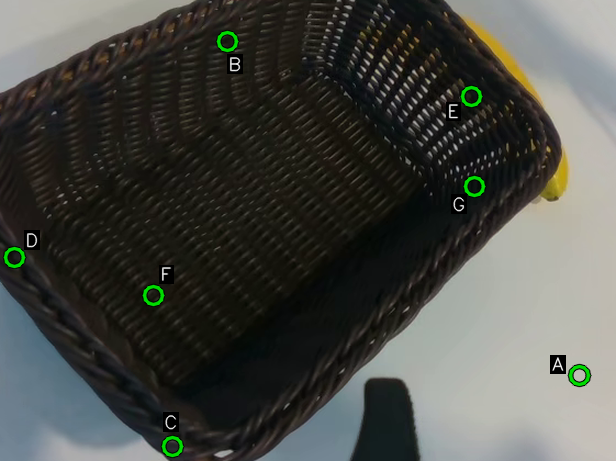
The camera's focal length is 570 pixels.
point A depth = 28.4 centimetres
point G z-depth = 25.2 centimetres
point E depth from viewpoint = 25.5 centimetres
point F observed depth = 22.9 centimetres
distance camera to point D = 17.1 centimetres
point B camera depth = 23.5 centimetres
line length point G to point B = 12.3 centimetres
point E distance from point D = 19.4 centimetres
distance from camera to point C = 16.3 centimetres
